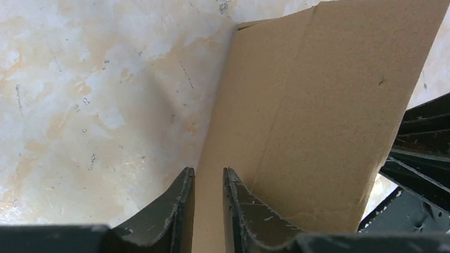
### Are you pointing at the cardboard scrap at <324, 65> closely enough that the miss is under 3 cm?
No

### How far forward must the end effector still travel before its fingertips draw even with the cardboard scrap at <324, 65>? Report lengths in cm. Reply in plain English.
Looks like 2.3 cm.

